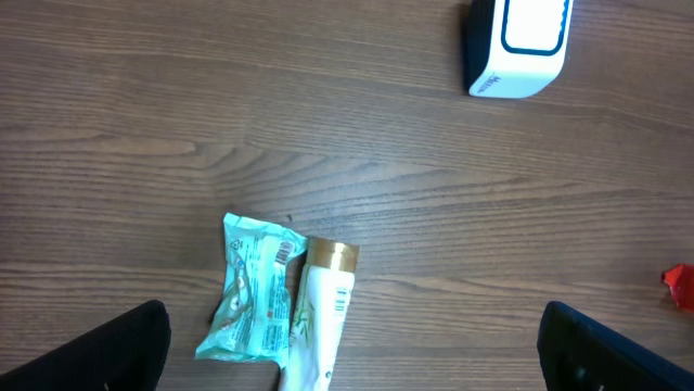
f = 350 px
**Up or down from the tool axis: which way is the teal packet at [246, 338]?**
down

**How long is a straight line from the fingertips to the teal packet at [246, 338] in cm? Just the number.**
24.4

